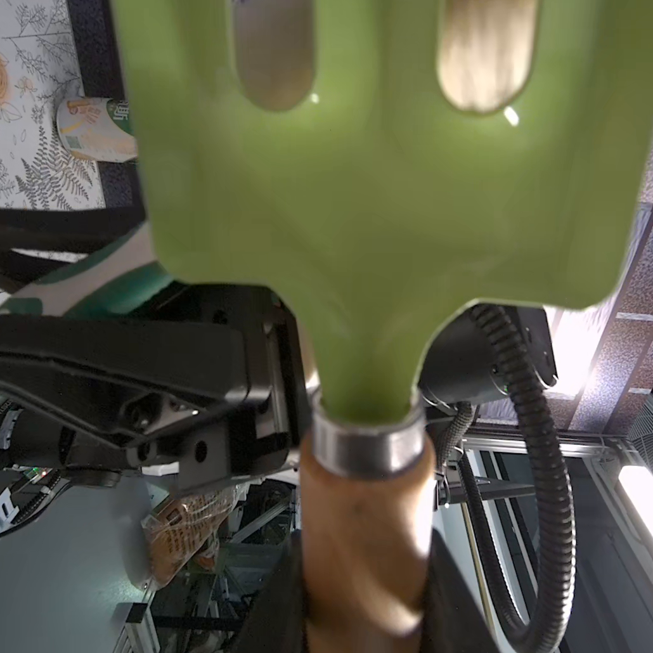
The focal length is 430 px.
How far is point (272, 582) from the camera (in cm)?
7.5
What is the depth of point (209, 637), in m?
2.156
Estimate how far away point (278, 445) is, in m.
0.144
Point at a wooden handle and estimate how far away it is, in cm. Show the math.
Pixel: (366, 522)
Endpoints: (302, 562), (427, 563)
Size in pixels = sqrt((427 - 302)^2 + (563 - 562)^2) = 125 px
True size ≈ 2.1 cm
Distance = focal length * true size / size in pixels = 430 * 2.1 / 125 = 7.2 cm
